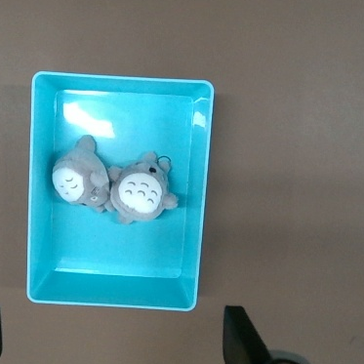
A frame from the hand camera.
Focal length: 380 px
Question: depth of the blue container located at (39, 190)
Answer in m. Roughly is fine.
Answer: I'd say 0.53 m.

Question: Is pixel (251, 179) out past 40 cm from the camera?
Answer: Yes

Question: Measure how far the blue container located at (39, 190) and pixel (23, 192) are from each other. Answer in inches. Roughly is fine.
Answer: It's about 3 in.

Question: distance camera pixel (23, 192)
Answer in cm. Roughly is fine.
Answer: Its depth is about 59 cm.

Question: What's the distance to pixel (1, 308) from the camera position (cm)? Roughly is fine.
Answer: About 61 cm.

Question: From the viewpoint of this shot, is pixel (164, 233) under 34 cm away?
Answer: No

